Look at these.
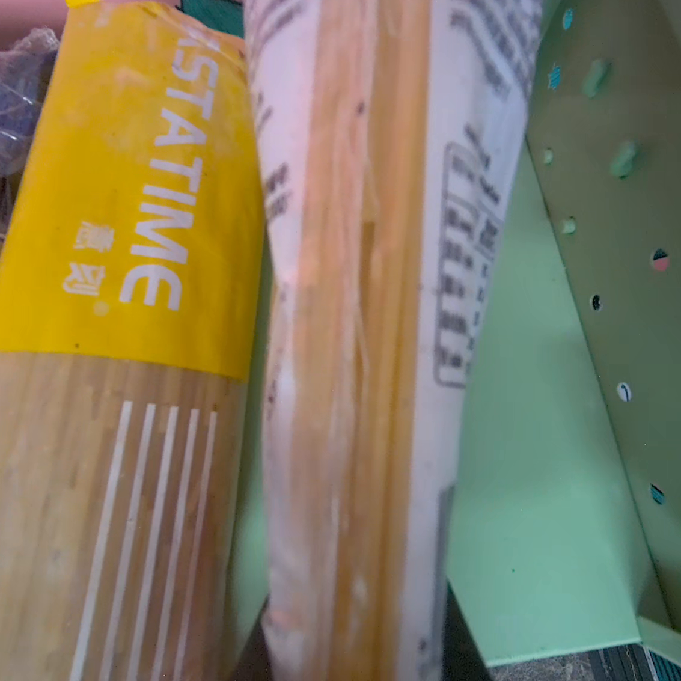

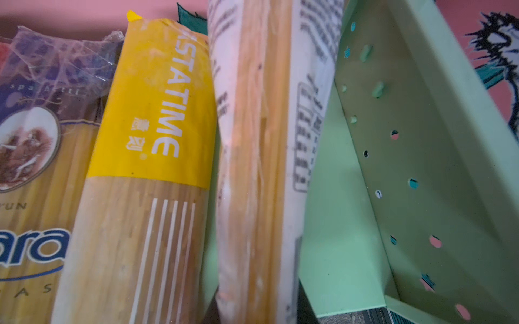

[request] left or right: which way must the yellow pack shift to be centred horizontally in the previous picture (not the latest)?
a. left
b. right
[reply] b. right
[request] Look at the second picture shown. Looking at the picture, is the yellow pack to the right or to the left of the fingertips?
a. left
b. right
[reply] a. left
